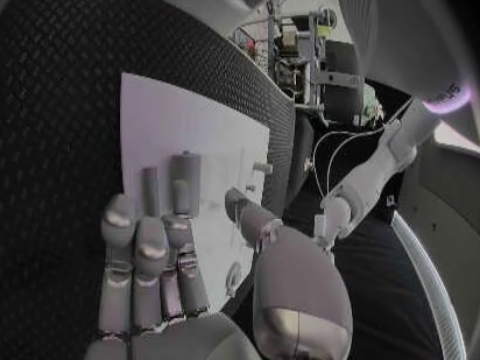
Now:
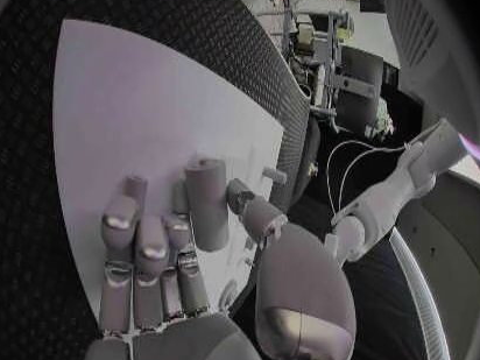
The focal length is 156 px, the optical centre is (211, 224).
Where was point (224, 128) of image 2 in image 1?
[219, 137]
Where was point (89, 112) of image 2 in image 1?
[138, 131]
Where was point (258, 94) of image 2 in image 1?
[243, 107]
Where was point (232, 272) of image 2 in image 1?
[235, 254]
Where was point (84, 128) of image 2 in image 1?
[135, 141]
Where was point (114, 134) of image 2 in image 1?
[152, 145]
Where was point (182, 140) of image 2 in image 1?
[192, 147]
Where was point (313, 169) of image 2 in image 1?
[309, 164]
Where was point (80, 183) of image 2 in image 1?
[133, 174]
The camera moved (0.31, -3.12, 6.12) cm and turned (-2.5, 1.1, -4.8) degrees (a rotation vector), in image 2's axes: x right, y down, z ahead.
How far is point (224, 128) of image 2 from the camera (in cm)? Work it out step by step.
In image 1: (219, 137)
Lens distortion: too large to triangulate
Estimated depth ≈ 15.6 cm
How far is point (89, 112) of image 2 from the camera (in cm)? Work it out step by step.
In image 1: (138, 131)
Lens distortion: too large to triangulate
Estimated depth ≈ 6.3 cm
